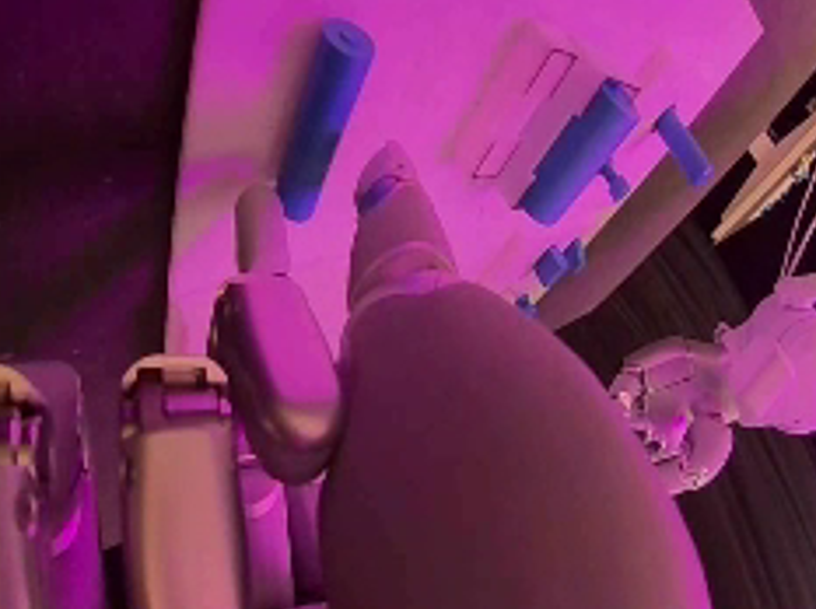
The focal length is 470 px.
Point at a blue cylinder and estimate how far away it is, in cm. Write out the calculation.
Pixel: (586, 141)
Endpoints: (530, 212), (629, 93)
Apparent size = sqrt((629 - 530)^2 + (212 - 93)^2) = 155 px
Physical size: about 6.1 cm
Depth = focal length * physical size / apparent size = 470 * 6.1 / 155 = 18.5 cm
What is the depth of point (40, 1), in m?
0.075
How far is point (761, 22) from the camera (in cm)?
24.6
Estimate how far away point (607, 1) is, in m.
0.157
